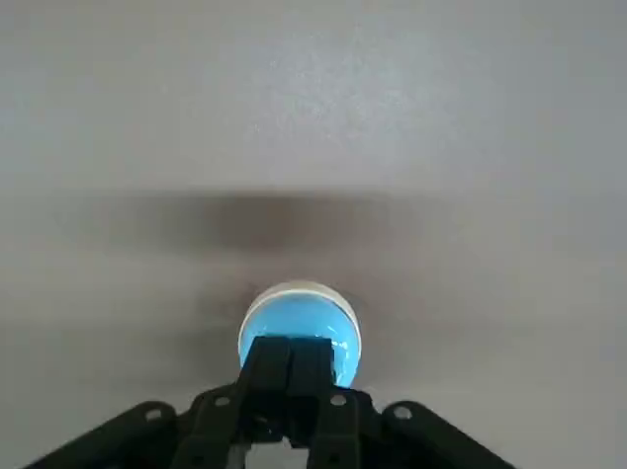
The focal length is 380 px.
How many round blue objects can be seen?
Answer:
Just one
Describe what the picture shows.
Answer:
A black gripper reaches in from the bottom edge over a rounded light-blue object with a white rim, against a plain grey surface.
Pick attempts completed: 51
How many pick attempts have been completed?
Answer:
51 pick attempts
How far is point column 130, row 203 from me, looking through this camera?
Answer:
roughly 18.8 centimeters
How far away from the viewer does the spot at column 300, row 322 sit?
Answer:
roughly 17.3 centimeters
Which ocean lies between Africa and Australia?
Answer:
The Indian Ocean lies between Africa and Australia.
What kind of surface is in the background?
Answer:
It is a plain, smooth, greyish surface with a soft sheen.
Let me check the distance from the spot at column 300, row 322 to point column 582, row 354.
Answer:
roughly 15.9 centimeters
